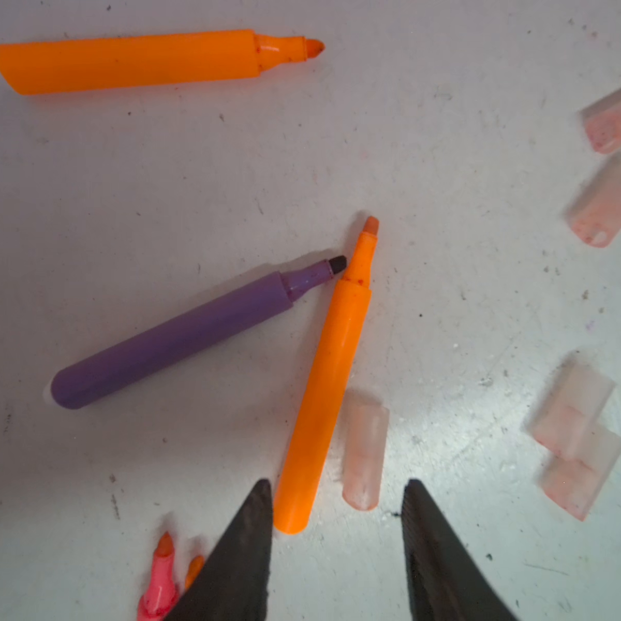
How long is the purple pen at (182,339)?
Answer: approx. 121 millimetres
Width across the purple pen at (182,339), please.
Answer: approx. 15 millimetres
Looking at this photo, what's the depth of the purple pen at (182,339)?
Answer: approx. 133 millimetres
